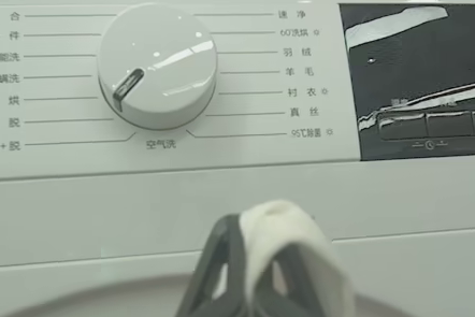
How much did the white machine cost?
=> Can't tell from the photo
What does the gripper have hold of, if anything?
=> A piece of whitish cloth
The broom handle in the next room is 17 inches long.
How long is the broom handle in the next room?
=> 17 inches
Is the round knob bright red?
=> No
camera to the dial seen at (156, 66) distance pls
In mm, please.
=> That's 238 millimeters.
